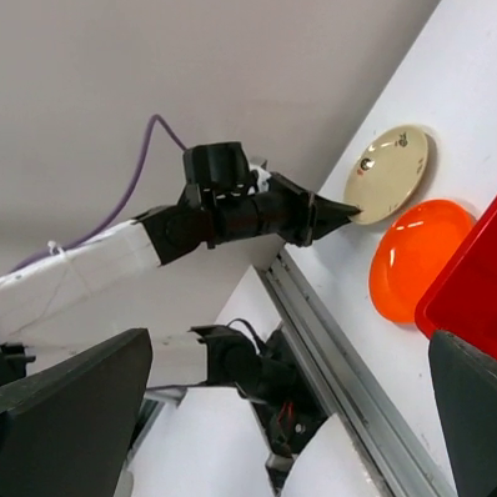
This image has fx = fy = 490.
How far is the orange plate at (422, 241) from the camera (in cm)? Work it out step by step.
Physical span: about 14.9 cm
Edges: (378, 312), (447, 200)
Span in pixels = sqrt((447 - 378)^2 + (312 - 200)^2) = 132 px
Depth = focal length * physical span / span in pixels = 490 * 14.9 / 132 = 55.3 cm
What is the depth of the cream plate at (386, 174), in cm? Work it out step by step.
Physical span: about 13.8 cm
Edges: (355, 205), (426, 135)
Span in pixels = sqrt((426 - 355)^2 + (205 - 135)^2) = 100 px
Depth = focal length * physical span / span in pixels = 490 * 13.8 / 100 = 67.6 cm
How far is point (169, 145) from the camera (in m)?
0.770
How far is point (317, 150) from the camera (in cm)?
85.2
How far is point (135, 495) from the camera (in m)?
0.984
